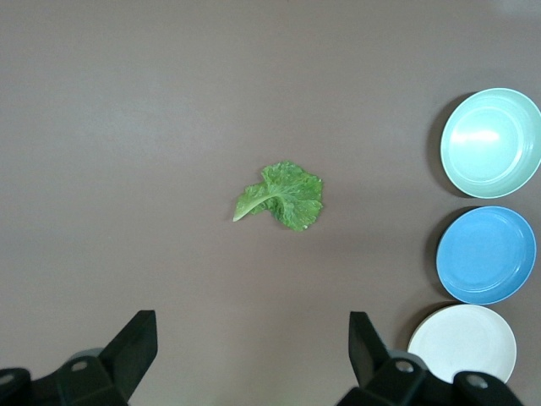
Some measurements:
- Estimate the camera's range to the spot at pixel 396,40. (in mm) A rough figure will do. Just the number.
= 581
- Estimate the camera's range to the spot at pixel 347,364. (in mm) A rough figure will do. Just the number.
= 678
- Estimate the camera's range to the spot at pixel 481,232. (in mm) A rough figure will do. Just the number.
= 638
- Estimate the camera's range to the spot at pixel 320,249. (in mm) A rough figure will do. Just the number.
= 635
- Estimate the camera's range to the spot at pixel 517,277. (in mm) A rough figure will do. Just the number.
= 647
- Estimate the camera's range to the spot at pixel 392,356. (in mm) A rough figure will do. Just the number.
= 117
